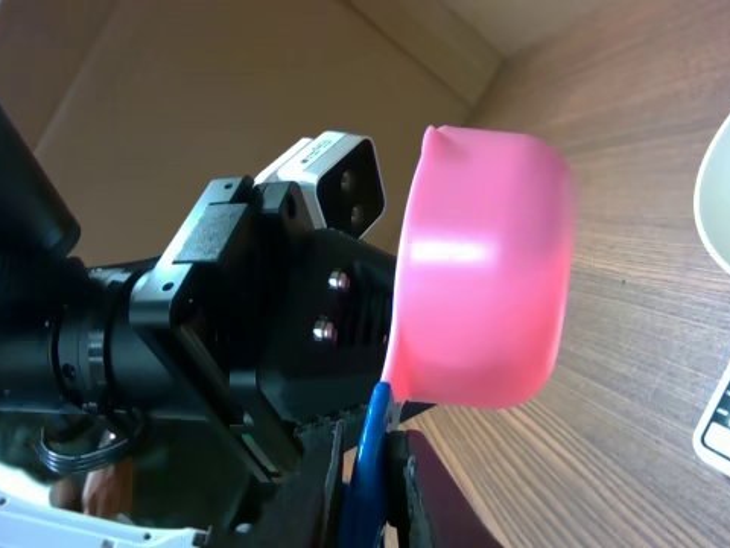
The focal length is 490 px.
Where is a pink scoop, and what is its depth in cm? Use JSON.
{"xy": [485, 244], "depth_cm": 10.4}
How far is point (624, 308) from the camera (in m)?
0.376
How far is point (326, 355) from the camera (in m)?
0.142
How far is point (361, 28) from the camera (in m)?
0.866
